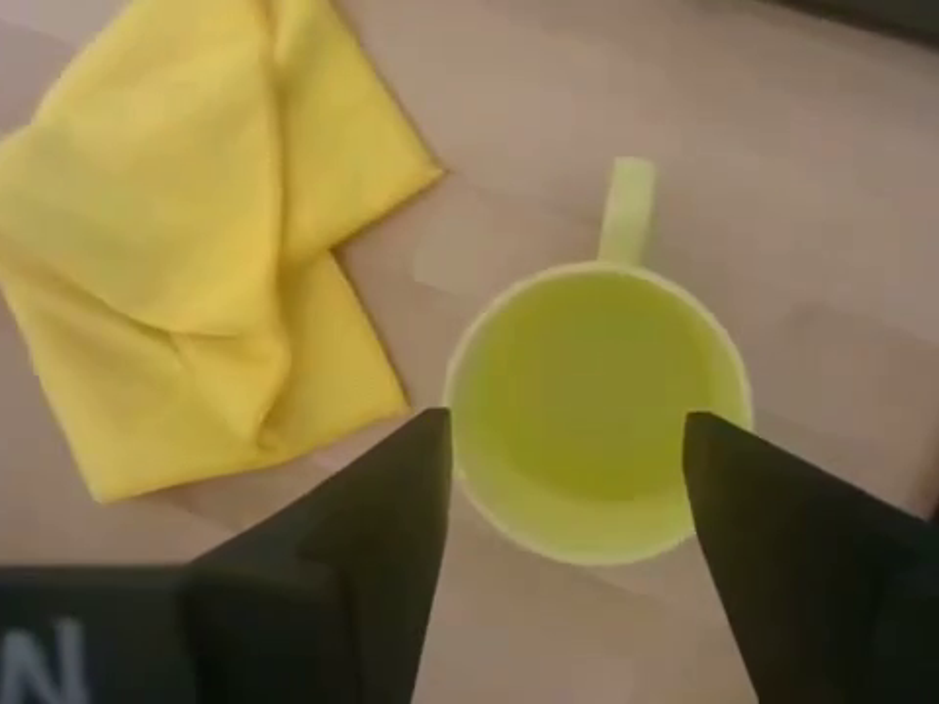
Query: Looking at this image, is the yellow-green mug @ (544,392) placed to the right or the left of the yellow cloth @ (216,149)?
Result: Right
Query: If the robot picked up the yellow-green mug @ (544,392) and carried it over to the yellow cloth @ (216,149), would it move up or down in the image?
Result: Up
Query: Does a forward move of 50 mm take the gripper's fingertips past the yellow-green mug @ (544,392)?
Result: No
